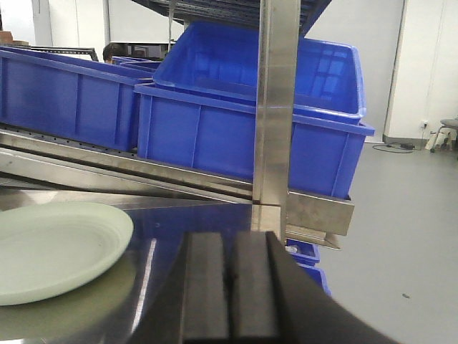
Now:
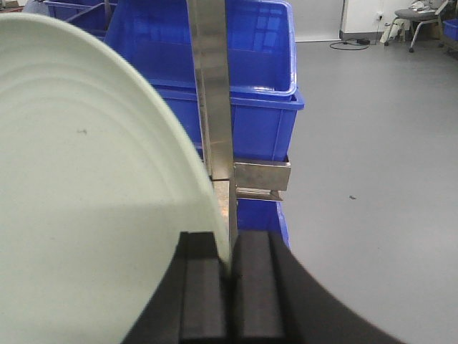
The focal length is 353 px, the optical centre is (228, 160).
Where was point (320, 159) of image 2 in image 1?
[367, 250]
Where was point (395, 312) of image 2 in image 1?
out of view
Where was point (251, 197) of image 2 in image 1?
[302, 239]
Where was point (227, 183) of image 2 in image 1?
[279, 208]
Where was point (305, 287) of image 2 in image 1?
on the gripper
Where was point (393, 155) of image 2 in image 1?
[451, 256]
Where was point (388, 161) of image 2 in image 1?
[447, 262]
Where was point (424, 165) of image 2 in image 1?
out of view
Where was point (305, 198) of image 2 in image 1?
[350, 290]
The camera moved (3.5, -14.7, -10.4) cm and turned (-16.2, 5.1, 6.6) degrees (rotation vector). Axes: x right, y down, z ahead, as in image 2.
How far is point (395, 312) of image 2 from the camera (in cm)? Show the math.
In image 1: out of view, so can't triangulate
Depth by eye ≈ 125.4 cm
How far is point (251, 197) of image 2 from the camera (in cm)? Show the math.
In image 1: (302, 239)
Lens distortion: small
With the camera's turn undone = (302, 239) rotated by (16.2, -5.1, -6.6) degrees = (271, 131)
Disparity in y = 131 - 197 = -66 px
Pixels from centre = 131 - 160 = -29 px
Depth = (focal length × move down - pixels from centre × move ahead) / disparity = (353 × (-14.7) - (-29) × (-10.4)) / (-66) = (-5189.1 - 301.6) / (-66) = -5490.7 / (-66) = 83.2 cm
